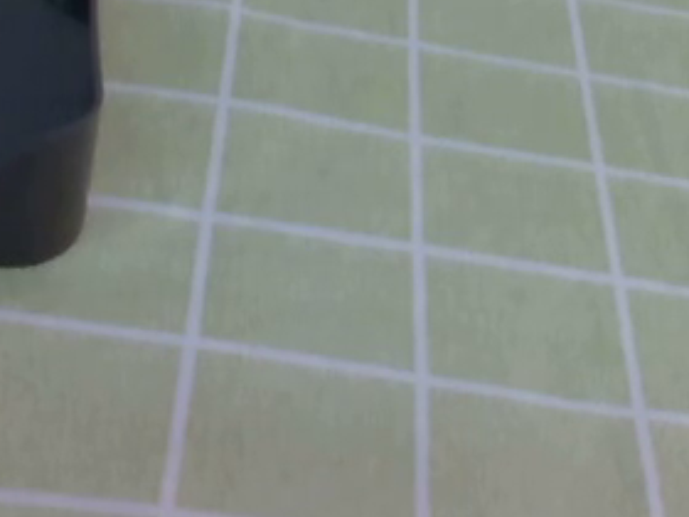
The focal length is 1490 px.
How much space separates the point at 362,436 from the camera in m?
0.326

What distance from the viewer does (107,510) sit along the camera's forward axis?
0.981ft

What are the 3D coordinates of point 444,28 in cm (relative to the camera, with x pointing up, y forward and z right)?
(6.9, 44.1, 3.0)

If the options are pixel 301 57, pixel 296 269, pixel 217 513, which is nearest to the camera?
pixel 217 513

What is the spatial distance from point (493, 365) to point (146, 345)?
8.0 centimetres

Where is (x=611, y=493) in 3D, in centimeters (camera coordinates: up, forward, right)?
(-5.2, 33.1, 5.9)

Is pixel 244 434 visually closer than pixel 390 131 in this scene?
Yes

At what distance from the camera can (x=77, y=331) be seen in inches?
12.91

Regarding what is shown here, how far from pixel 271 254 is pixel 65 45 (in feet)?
0.280

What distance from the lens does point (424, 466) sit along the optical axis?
1.064ft

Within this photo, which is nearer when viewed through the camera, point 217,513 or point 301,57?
point 217,513

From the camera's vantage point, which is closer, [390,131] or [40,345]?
[40,345]

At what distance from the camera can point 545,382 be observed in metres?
0.350

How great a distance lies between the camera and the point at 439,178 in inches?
15.43

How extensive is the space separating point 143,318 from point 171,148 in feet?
0.187

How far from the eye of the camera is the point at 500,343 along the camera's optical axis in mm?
355

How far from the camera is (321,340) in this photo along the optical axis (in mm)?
343

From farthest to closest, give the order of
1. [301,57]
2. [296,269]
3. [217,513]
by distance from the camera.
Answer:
[301,57] > [296,269] > [217,513]

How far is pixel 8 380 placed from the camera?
0.315 m

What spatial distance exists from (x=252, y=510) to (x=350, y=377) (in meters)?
0.043

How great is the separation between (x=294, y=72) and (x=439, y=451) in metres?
0.128

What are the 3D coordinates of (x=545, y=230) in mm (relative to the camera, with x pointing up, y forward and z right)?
(7, 387, 52)

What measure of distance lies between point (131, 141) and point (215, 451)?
95 mm
